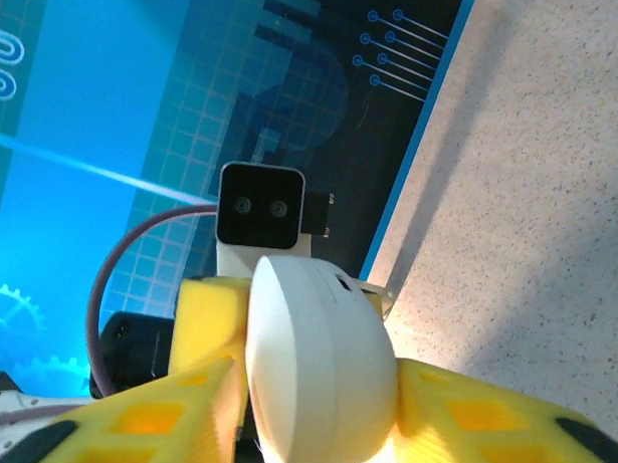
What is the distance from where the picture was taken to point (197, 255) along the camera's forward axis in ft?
2.222

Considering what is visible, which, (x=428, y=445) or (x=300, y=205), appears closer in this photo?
(x=428, y=445)

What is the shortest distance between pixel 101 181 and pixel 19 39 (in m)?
0.230

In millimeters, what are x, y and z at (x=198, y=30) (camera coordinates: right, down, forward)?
(-172, -314, 610)

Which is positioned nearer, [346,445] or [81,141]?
[346,445]

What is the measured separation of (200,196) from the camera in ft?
2.161

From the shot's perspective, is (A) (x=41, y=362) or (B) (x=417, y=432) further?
(A) (x=41, y=362)

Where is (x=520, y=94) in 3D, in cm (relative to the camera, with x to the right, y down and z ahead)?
(22.3, -14.5, 41.5)

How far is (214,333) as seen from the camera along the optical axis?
112mm

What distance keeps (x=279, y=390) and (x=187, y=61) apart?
64.2cm

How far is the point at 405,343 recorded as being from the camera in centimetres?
47.9

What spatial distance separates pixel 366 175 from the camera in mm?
695

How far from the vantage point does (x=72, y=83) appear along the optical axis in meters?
0.595

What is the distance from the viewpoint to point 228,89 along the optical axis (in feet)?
2.076

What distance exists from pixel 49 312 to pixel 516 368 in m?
0.700

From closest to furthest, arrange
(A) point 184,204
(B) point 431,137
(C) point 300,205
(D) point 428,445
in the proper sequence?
(D) point 428,445
(C) point 300,205
(B) point 431,137
(A) point 184,204

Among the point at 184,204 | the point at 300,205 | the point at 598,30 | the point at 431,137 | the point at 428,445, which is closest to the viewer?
the point at 428,445

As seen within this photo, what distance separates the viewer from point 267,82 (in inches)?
25.20

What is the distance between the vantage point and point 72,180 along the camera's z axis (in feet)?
2.045

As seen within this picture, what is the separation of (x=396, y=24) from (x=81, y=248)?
64.3 cm

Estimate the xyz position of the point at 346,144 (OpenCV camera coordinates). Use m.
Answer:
(0.064, -0.150, 0.678)

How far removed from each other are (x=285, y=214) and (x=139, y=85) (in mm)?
534

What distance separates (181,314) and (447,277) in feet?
1.223
